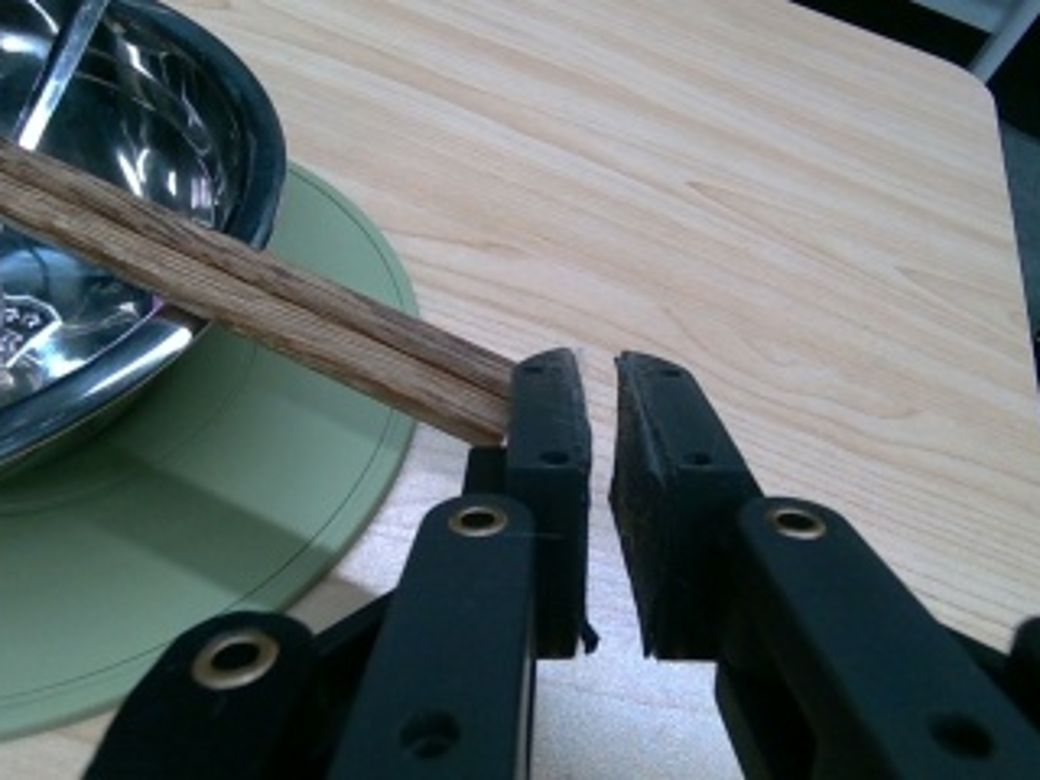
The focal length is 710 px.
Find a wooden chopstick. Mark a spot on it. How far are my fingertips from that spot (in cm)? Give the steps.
Where the fingertips would meet: pixel (593, 444), depth ~ 11.2 cm
Wooden chopstick: pixel (420, 368), depth ~ 9.6 cm
Forward = object depth - fingertip depth = 9.6 - 11.2 = -1.6 cm
Right of the fingertips ~ -2.5 cm
Down from the fingertips ~ -1.1 cm
Total distance = sqrt(forward**2 + right**2 + down**2) = sqrt((-1.6)**2 + (-2.5)**2 + (-1.1)**2) = 3.2 cm
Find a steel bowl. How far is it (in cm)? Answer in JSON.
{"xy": [164, 125], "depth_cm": 15.2}
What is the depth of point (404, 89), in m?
0.24
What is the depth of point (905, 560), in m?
0.17
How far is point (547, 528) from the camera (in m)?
0.08
